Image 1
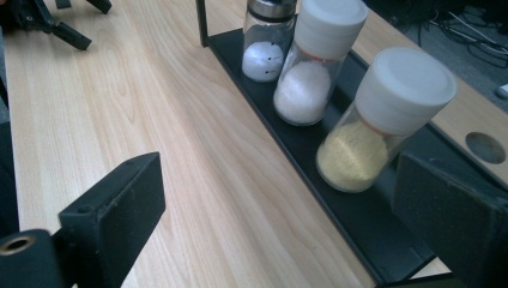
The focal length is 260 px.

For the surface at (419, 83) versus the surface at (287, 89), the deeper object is the surface at (287, 89).
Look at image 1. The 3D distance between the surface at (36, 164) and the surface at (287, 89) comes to 11.4 inches.
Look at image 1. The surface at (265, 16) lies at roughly 11.3 inches from the camera.
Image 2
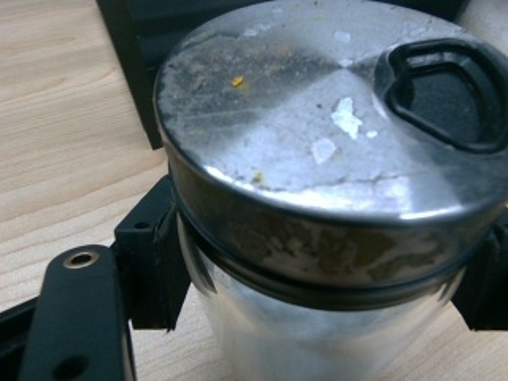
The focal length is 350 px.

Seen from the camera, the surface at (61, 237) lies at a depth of 6.1 inches.
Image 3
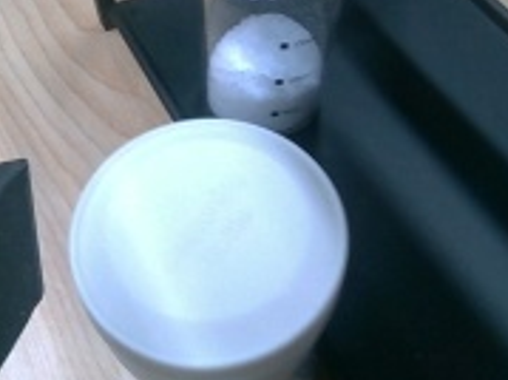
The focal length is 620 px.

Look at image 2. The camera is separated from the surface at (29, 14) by 11.2 inches.
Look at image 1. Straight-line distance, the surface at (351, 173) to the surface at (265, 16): 7.6 inches.
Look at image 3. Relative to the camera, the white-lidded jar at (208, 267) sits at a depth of 5.0 inches.
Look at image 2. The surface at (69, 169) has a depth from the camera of 7.1 inches.
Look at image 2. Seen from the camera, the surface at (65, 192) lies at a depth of 6.7 inches.
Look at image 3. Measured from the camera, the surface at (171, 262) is 5.0 inches away.
